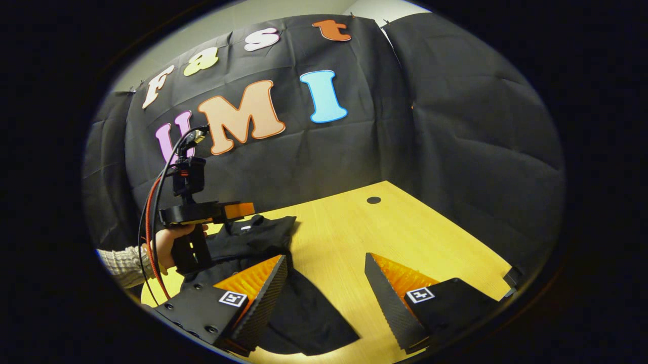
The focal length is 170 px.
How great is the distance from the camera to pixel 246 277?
98 millimetres

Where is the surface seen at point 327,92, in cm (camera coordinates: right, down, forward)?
(3.4, -51.8, 58.8)

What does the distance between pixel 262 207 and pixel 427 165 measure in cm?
91.4

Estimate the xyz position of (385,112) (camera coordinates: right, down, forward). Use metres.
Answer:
(0.309, -0.459, 0.660)

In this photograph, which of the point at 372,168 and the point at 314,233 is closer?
the point at 314,233

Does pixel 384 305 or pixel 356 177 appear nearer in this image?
pixel 384 305

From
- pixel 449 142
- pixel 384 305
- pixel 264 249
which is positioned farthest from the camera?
pixel 449 142

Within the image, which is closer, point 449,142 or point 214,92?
point 214,92

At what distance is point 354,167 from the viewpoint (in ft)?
2.390

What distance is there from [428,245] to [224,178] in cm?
79.3

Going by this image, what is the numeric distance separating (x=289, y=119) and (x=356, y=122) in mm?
288

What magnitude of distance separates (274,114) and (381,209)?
0.586m

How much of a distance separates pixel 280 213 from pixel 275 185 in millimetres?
148

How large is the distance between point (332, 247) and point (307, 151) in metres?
0.469

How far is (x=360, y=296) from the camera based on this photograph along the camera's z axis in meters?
0.232

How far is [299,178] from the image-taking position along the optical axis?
0.714 m

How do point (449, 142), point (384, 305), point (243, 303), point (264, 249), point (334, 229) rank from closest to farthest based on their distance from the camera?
point (243, 303)
point (384, 305)
point (264, 249)
point (334, 229)
point (449, 142)

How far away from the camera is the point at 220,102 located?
517 mm

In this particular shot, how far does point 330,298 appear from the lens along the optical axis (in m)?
0.242

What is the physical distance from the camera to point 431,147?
72.0 centimetres

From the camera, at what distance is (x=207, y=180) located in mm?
647

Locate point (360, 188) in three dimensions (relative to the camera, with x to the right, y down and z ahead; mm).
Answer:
(184, -50, 738)

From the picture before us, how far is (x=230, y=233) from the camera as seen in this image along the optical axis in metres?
0.466
